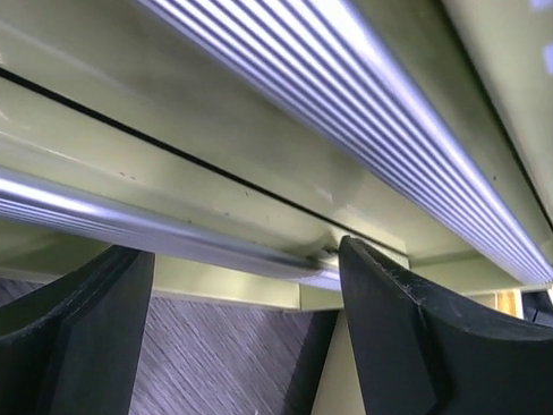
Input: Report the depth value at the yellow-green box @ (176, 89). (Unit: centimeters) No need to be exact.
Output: 8 centimeters
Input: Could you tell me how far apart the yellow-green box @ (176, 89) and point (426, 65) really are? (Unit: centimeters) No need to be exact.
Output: 5 centimeters
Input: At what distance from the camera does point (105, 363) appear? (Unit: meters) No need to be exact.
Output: 0.10 meters
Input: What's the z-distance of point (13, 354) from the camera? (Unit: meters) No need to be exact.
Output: 0.06 meters
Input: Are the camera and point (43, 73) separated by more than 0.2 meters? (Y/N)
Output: N
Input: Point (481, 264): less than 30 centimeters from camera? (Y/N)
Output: Y
